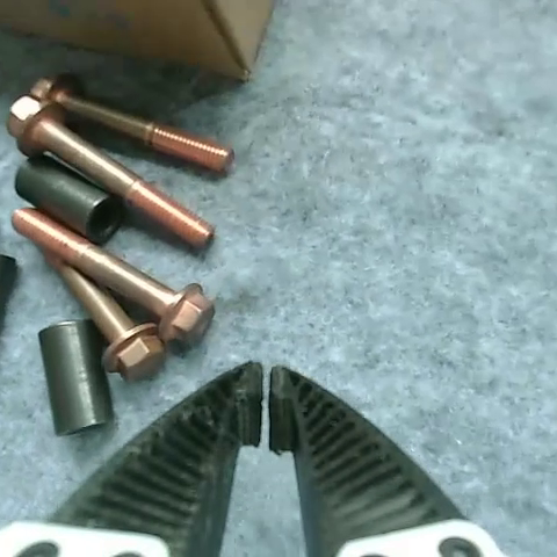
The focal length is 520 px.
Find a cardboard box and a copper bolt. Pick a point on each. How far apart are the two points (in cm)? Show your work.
Cardboard box: at (216, 35), depth ≈ 15.7 cm
Copper bolt: at (36, 122), depth ≈ 16.7 cm
Gap across the image ≈ 6.3 cm
Depth gap = 16.7 - 15.7 = 1.0 cm
Straight-line distance = √(gap across the image² + depth gap²) = √(6.3² + 1.0²) = 6.4 cm
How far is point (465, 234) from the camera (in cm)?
15.9
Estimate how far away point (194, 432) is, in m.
0.100
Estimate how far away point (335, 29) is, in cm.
18.0
